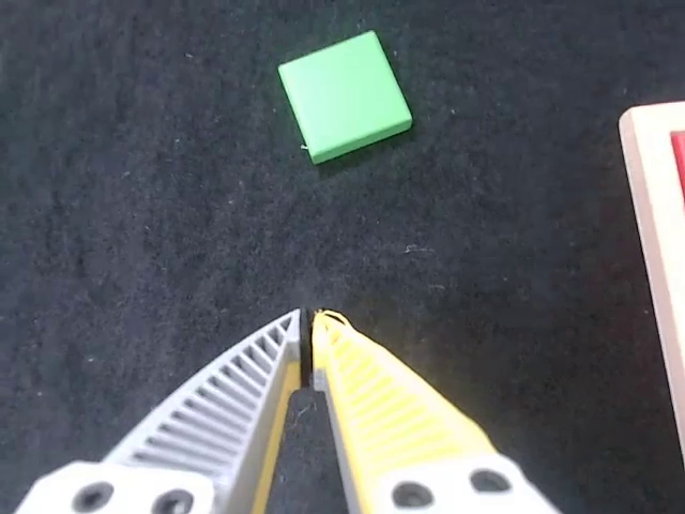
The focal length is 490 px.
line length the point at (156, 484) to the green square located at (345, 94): 12.5cm
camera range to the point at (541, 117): 15.9cm
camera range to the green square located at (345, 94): 15.8cm
